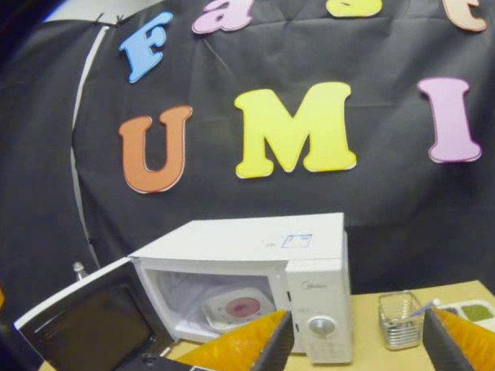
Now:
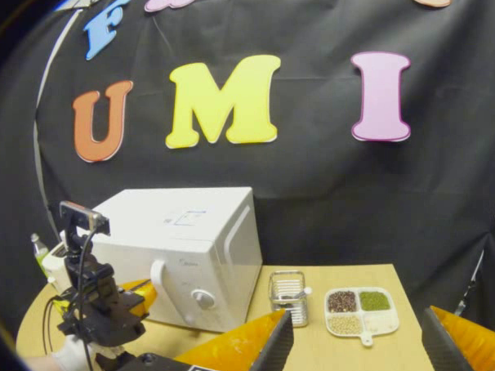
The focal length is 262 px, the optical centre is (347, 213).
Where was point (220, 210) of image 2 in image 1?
[328, 233]
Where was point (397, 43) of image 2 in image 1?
[453, 68]
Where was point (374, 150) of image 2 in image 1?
[450, 171]
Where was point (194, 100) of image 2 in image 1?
[265, 128]
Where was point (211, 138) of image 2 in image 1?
[288, 167]
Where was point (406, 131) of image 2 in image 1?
[477, 151]
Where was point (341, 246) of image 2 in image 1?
[424, 269]
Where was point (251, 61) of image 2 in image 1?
[321, 88]
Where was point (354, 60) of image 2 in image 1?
[420, 86]
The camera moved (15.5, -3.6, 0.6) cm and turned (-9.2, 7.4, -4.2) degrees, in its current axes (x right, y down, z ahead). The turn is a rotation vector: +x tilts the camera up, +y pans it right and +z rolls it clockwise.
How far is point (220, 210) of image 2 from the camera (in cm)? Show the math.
In image 1: (328, 233)
Lens distortion: too large to triangulate
Depth by eye: about 49.6 cm
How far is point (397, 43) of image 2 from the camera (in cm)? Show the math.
In image 1: (453, 68)
Lens distortion: too large to triangulate
Depth by eye: about 63.1 cm
